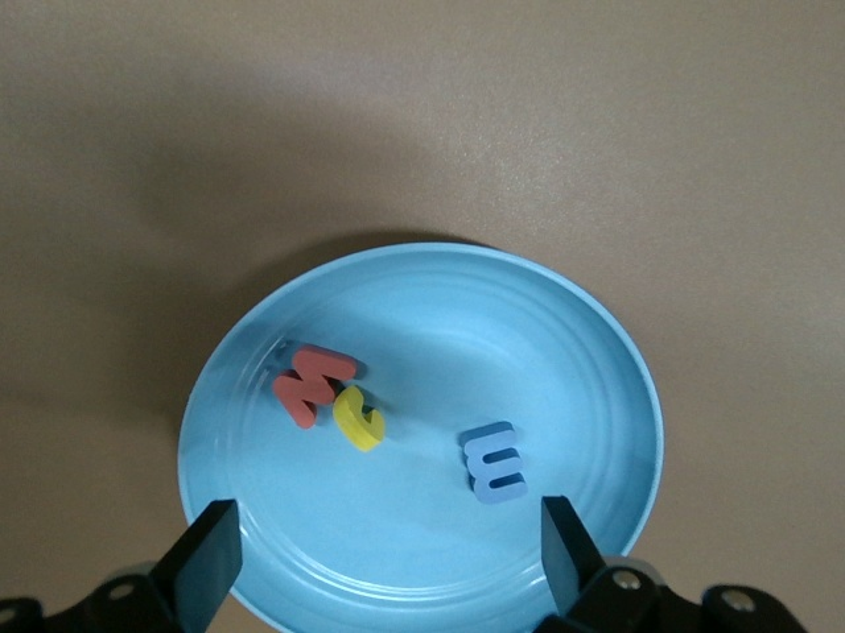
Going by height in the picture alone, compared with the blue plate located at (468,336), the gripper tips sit lower.
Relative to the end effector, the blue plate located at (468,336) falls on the right.
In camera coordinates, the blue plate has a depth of 21.0 cm.
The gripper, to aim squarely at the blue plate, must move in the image up.
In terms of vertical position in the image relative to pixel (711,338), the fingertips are further down.
